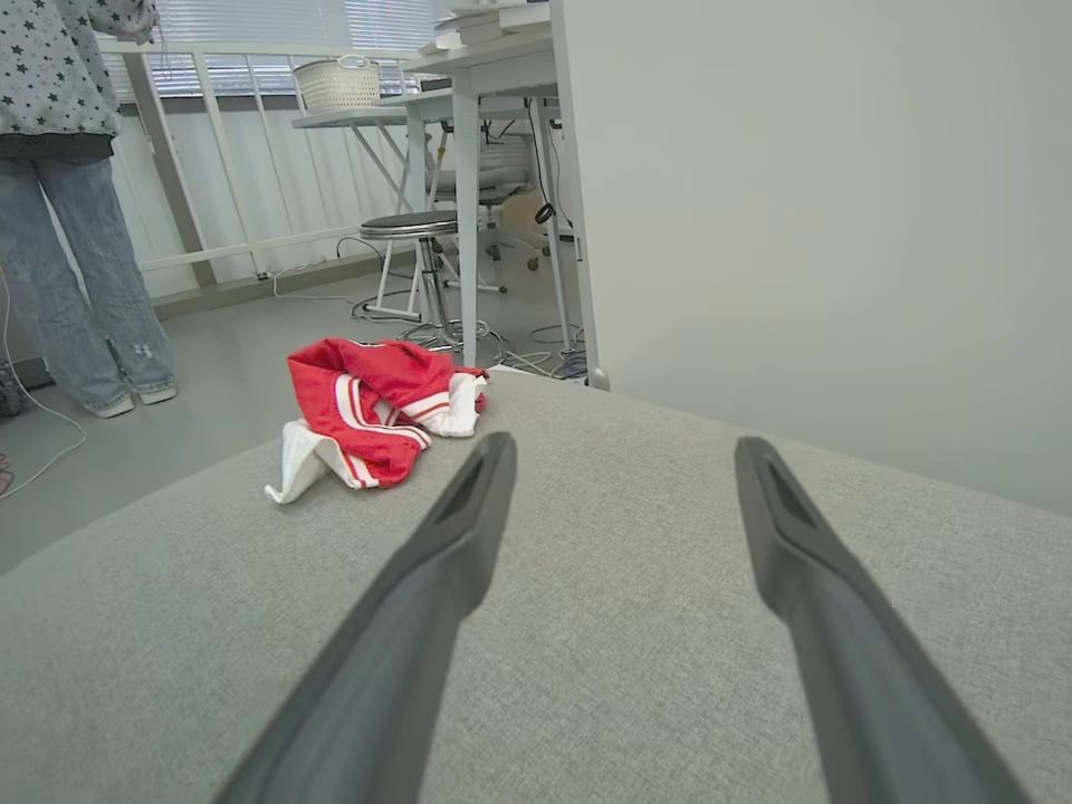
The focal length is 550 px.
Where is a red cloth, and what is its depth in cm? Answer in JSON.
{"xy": [380, 392], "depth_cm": 48.1}
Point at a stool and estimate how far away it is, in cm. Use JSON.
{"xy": [420, 227], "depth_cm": 139.0}
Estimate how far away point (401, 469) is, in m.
0.42
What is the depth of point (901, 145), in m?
0.50
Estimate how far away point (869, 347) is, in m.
0.59
